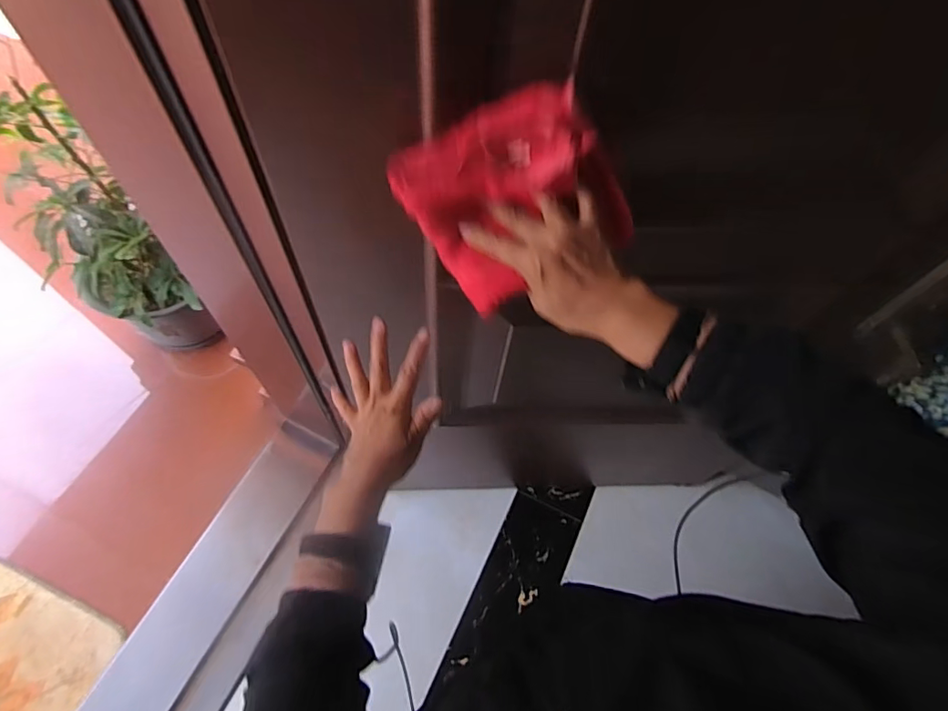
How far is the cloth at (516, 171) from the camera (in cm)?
43.3
